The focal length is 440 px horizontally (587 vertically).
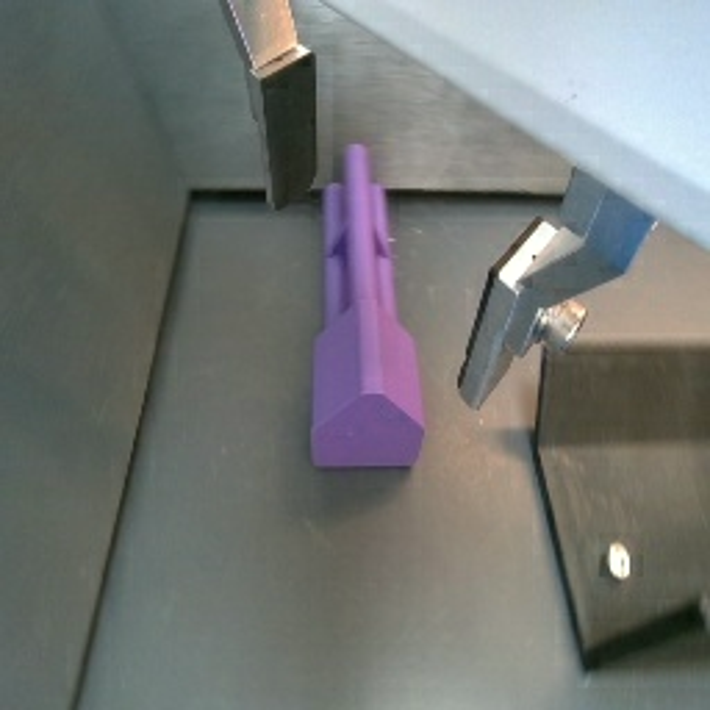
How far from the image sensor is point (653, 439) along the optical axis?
224 mm

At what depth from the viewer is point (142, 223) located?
253mm

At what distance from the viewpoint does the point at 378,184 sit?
0.978 ft

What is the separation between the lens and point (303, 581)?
0.641ft

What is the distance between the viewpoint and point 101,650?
180 millimetres

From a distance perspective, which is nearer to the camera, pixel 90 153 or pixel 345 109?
pixel 90 153

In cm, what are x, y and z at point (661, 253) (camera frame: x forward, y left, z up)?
(29.9, -21.9, 5.4)

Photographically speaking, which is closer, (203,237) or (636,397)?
(636,397)

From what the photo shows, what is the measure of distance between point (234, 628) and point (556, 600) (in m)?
0.144

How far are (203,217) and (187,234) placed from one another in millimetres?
15

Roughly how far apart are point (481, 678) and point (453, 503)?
0.190ft

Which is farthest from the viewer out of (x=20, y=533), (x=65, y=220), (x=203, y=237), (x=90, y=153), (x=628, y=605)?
(x=203, y=237)

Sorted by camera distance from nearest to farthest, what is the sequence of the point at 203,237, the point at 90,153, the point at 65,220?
the point at 65,220, the point at 90,153, the point at 203,237

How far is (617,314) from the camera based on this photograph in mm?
272

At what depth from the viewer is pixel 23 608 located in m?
0.161

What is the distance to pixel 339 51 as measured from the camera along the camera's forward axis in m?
0.287

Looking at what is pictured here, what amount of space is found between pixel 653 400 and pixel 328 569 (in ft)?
0.576

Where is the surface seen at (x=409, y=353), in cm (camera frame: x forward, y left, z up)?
(21.4, -3.1, 0.2)

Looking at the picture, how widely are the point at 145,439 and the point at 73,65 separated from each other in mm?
165

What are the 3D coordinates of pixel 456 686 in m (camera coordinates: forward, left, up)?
(0.179, -0.046, -0.103)

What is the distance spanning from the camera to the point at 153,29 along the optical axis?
27.8cm

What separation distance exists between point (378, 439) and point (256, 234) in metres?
0.147
